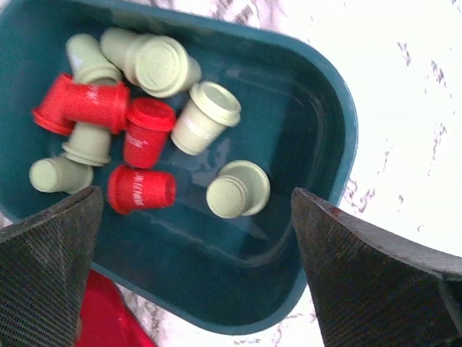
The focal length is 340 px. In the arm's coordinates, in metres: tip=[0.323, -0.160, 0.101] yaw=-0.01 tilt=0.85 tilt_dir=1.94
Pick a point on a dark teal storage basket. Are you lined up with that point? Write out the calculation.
Dark teal storage basket: at (228, 275)
Spot straight below the gripper: (221, 177)
Gap right in the image ~ -0.003 m
Gap up in the image ~ -0.072 m
Image right, in the arm's axes = (cos(yaw), sin(yaw)) = (cos(-0.01), sin(-0.01)) = (1.000, -0.010)
Image up, in the arm's axes = (-sin(yaw), cos(yaw)) = (0.010, 1.000)
Move = gap right * image right + gap up * image up = -0.003 * (1.000, -0.010) + (-0.072) * (0.010, 1.000) = (-0.004, -0.072) m
Goal = tip + move = (0.323, -0.160) + (-0.004, -0.072) = (0.319, -0.232) m
Distance to move = sqrt((-0.004)**2 + (-0.072)**2) = 0.072 m
Lined up (within 0.02 m)? 0.072 >= 0.02, so no
